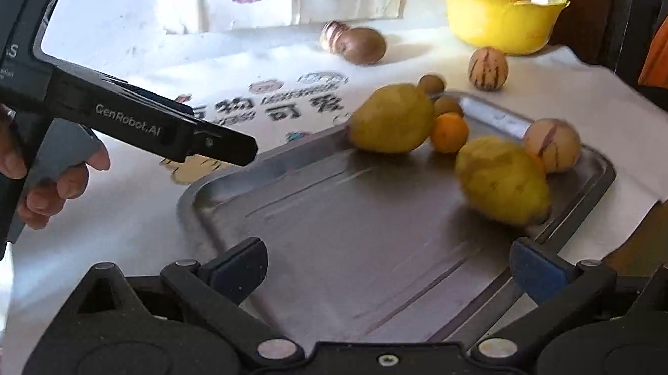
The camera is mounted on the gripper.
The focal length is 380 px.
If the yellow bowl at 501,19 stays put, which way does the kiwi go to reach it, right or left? right
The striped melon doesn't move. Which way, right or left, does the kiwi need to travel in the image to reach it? right
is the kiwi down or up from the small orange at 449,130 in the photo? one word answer up
